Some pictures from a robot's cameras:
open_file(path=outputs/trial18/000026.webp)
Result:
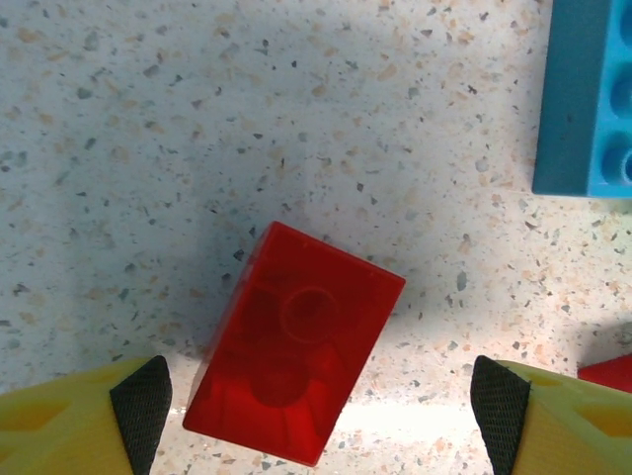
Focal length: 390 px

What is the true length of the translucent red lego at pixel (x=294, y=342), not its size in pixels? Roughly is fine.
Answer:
5 cm.
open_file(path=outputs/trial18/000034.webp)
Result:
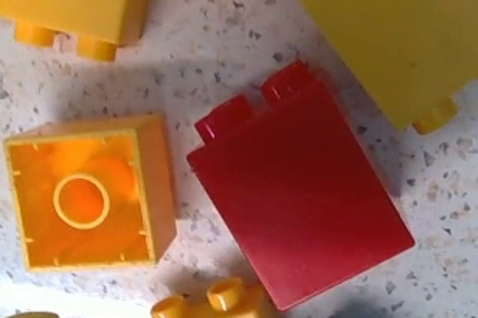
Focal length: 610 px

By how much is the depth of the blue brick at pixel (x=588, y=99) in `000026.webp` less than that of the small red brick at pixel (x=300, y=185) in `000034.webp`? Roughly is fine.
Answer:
3 cm.
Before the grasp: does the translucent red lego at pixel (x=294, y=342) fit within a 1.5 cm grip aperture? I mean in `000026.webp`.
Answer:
Nope.
